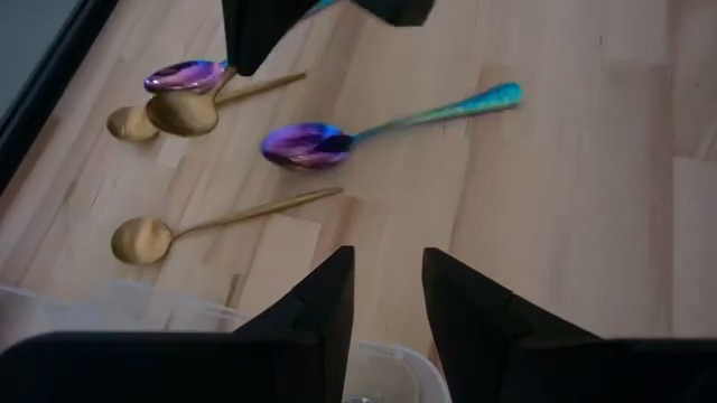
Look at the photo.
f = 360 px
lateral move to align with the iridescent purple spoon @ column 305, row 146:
Left 5 centimeters.
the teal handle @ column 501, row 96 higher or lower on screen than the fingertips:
Higher.
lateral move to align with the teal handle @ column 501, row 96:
Right 10 centimeters.
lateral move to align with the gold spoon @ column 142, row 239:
Left 18 centimeters.
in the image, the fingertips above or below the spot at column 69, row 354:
Above.
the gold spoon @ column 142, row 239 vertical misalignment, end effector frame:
Down 6 centimeters.
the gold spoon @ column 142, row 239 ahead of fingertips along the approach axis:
15 centimeters.
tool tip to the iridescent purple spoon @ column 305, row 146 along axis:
17 centimeters.
